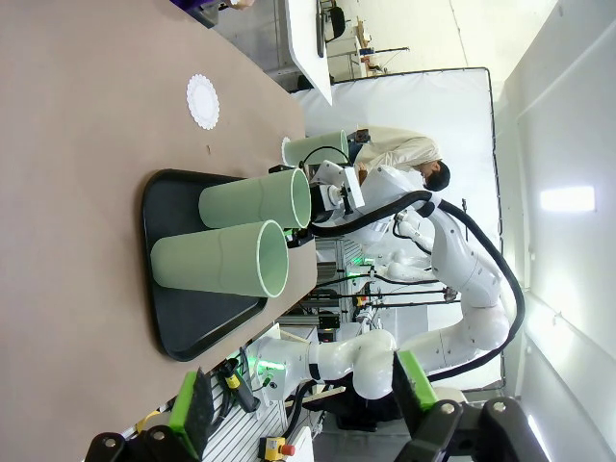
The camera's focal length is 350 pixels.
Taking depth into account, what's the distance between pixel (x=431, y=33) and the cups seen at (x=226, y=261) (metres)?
4.085 metres

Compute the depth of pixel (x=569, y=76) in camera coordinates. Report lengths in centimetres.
215.8 centimetres

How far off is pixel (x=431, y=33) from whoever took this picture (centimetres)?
331.7 centimetres

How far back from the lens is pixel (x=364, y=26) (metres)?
3.540 metres

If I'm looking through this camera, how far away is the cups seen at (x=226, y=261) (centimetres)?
36.1 centimetres

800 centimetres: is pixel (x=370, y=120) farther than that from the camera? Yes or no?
No

